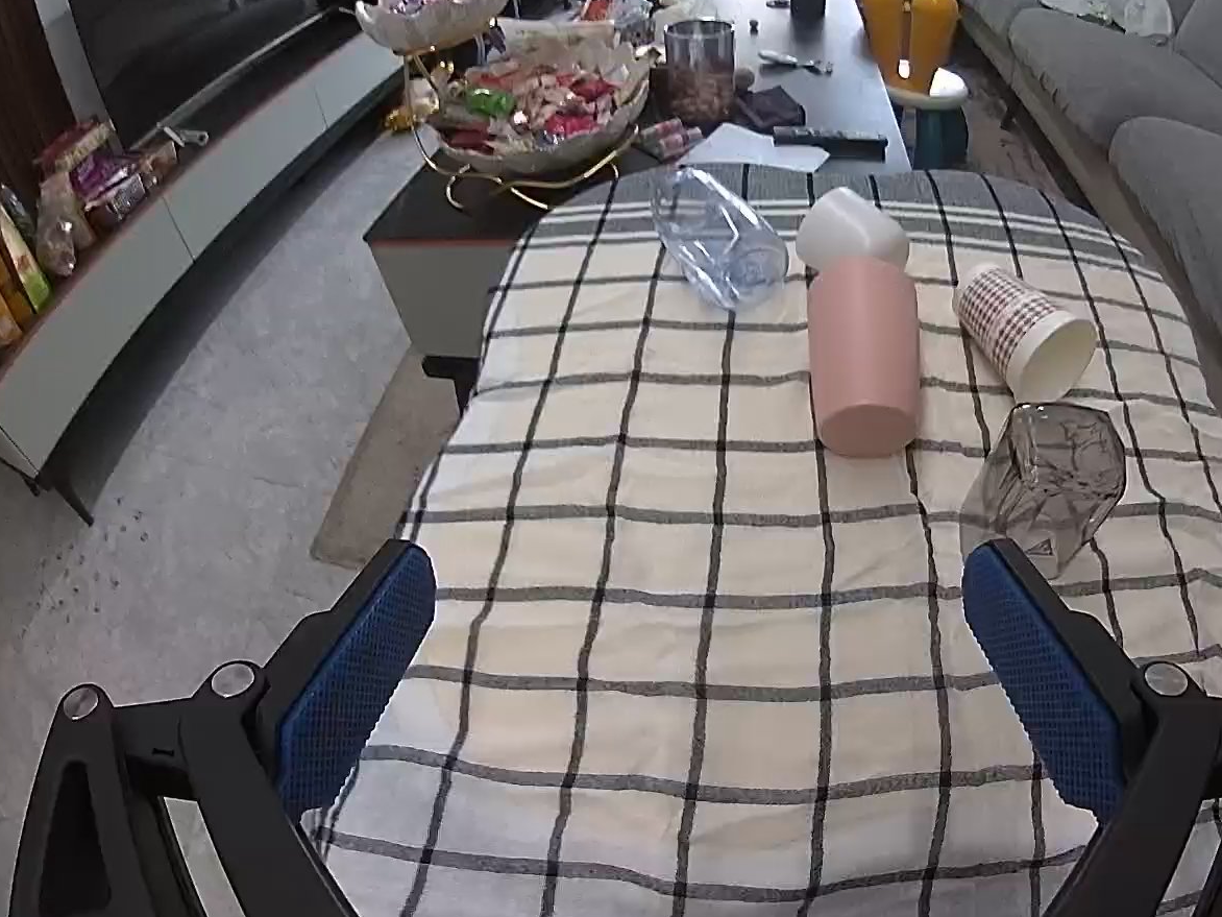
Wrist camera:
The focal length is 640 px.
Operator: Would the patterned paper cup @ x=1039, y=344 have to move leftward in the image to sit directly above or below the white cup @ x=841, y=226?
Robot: yes
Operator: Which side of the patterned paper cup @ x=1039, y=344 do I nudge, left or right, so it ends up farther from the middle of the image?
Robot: left
